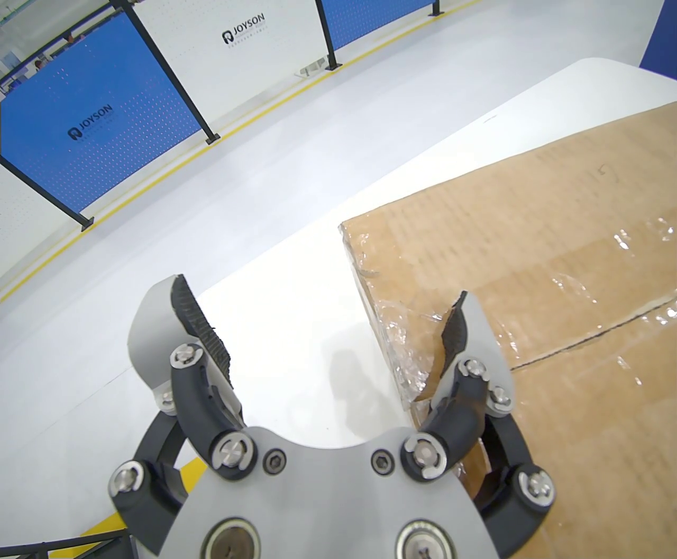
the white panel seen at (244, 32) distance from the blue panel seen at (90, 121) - 1.42 meters
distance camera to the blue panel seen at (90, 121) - 1.81 meters
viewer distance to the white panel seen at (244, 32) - 1.95 meters
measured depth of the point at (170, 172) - 2.21 meters
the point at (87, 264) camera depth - 1.85 meters
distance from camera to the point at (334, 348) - 0.30 meters
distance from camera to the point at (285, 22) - 2.05 meters
